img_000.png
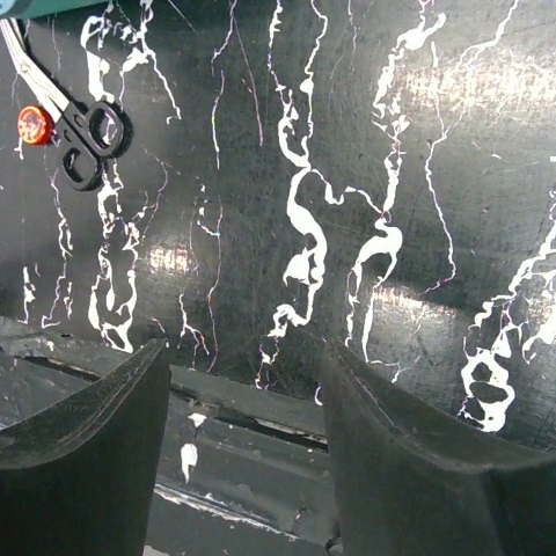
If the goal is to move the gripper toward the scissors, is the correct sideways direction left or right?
Left.

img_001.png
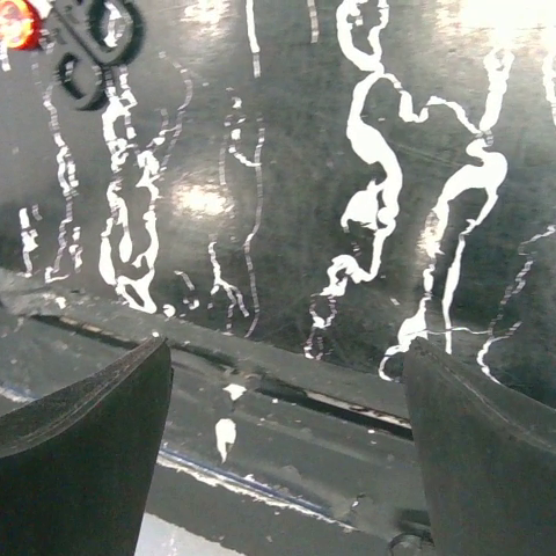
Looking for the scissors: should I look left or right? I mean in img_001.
Left.

